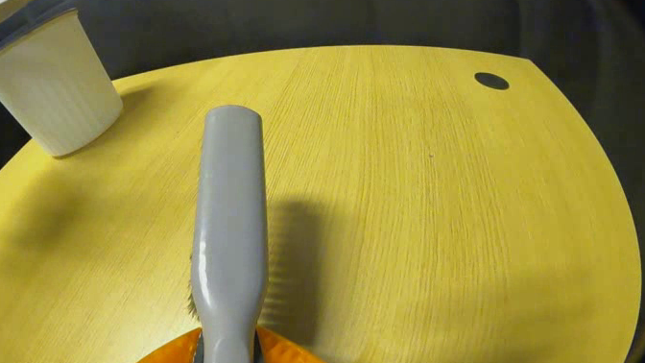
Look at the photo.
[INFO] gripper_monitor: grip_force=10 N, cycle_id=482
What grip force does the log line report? The log reports a grip force of 10 N.
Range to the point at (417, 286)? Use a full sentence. The depth of the point at (417, 286) is 6.6 inches.
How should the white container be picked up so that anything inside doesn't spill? Keep it upright and lift gently.
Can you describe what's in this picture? A grey-handled brush is in front of the camera over a yellowish wood-grain table, with a white container at the upper left and a dark background behind.
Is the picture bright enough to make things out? Yes, the main objects are clear.
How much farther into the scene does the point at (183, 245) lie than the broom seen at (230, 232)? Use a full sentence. Along the viewing axis, the point at (183, 245) lies beyond the broom seen at (230, 232) by 3.2 inches.
